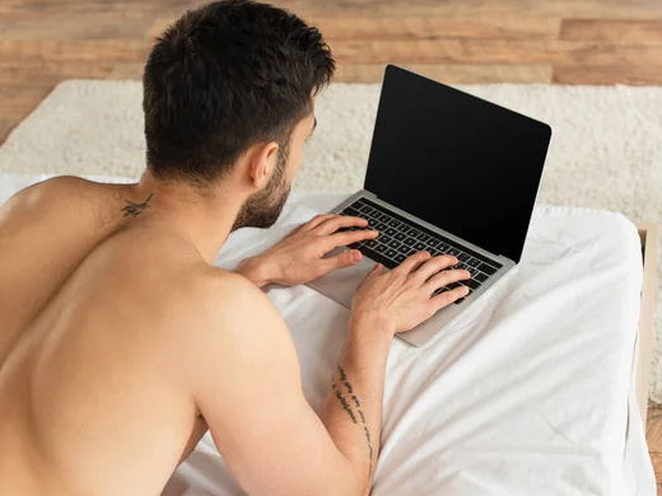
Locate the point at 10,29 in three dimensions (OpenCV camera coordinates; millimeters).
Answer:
(-1243, -848, 3795)

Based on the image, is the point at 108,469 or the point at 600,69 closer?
the point at 108,469

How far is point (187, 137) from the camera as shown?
1.28 m

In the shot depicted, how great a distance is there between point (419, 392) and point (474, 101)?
0.53m

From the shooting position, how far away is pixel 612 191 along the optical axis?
265cm

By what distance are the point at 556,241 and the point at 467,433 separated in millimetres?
487

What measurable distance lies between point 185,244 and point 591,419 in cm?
63

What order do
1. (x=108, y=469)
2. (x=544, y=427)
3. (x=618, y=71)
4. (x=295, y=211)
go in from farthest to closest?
(x=618, y=71), (x=295, y=211), (x=544, y=427), (x=108, y=469)

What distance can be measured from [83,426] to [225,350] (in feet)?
0.59

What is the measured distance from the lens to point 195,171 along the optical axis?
1299 mm

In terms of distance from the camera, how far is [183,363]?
112cm

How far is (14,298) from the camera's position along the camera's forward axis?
1.20 meters

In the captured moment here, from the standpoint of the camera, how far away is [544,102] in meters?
3.01

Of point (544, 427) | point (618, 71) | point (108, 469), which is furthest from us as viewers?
point (618, 71)

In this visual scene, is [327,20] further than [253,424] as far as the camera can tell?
Yes

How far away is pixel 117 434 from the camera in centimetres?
112

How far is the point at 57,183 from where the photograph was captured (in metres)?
1.32

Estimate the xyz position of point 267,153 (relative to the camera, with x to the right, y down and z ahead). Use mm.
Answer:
(-84, -126, 1300)

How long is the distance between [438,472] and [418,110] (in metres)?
0.71

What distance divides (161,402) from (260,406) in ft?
0.40

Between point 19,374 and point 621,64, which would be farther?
point 621,64

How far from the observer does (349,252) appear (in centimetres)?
168

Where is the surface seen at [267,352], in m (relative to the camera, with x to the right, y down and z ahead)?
(-0.07, 0.12, 1.17)
